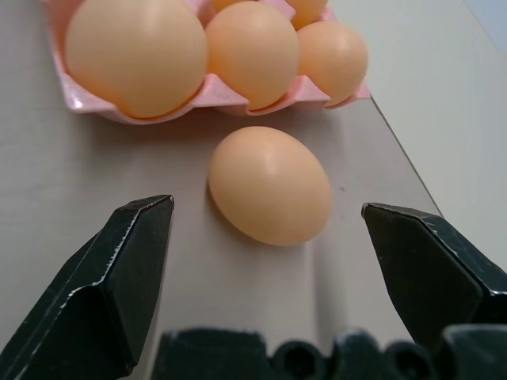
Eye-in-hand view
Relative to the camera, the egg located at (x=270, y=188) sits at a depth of 105 millimetres.
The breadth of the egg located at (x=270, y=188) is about 49 millimetres.
